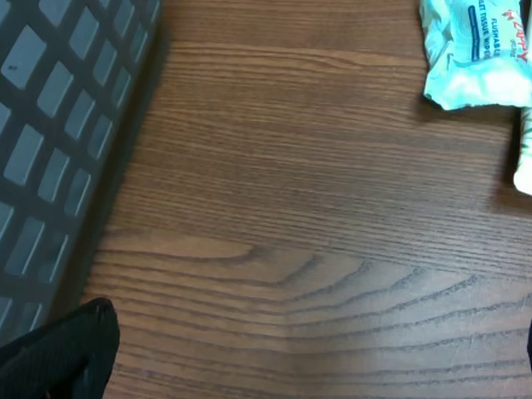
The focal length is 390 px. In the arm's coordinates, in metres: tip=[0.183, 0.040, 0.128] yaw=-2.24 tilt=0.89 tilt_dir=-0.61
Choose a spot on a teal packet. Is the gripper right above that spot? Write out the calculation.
Teal packet: at (480, 73)
Where the gripper would land: (334, 344)
Gap right in the image ≈ 0.096 m
Gap up in the image ≈ 0.159 m
Image right, in the arm's axes = (cos(yaw), sin(yaw)) = (cos(-2.24), sin(-2.24)) = (-0.620, -0.784)
Image up, in the arm's axes = (-sin(yaw), cos(yaw)) = (0.784, -0.620)
Move = gap right · image right + gap up · image up = 0.096 · (-0.620, -0.784) + 0.159 · (0.784, -0.620) = (0.065, -0.174) m
Target = tip + move = (0.183, 0.040) + (0.065, -0.174) = (0.248, -0.134) m
Distance to move = √(0.065² + (-0.174)²) = 0.186 m
Lined up (within 0.02 m)? 0.186 ≥ 0.02, so no
